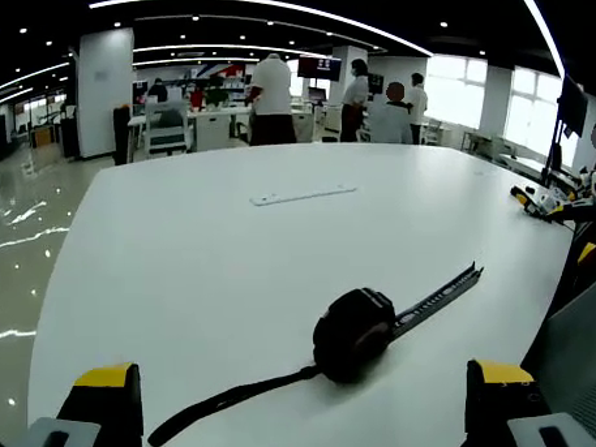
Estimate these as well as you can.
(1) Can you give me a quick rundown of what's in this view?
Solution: A large white tabletop fills most of the view, with a dark tape measure and a thin pale ruler-like strip lying on it. Two black gripper fingertips with yellow tops show at the bottom corners. Behind the table is an open office with people, desks, chairs and bright windows.
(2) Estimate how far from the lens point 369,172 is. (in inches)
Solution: ~35.1 inches.
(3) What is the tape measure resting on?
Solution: The white tabletop
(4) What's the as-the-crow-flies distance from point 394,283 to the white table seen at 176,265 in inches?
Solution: ~13.5 inches.
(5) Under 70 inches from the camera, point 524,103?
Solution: No.
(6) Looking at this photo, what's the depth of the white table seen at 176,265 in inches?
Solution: ~16.2 inches.
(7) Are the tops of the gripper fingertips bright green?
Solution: No, the tops of the gripper fingertips are yellow.
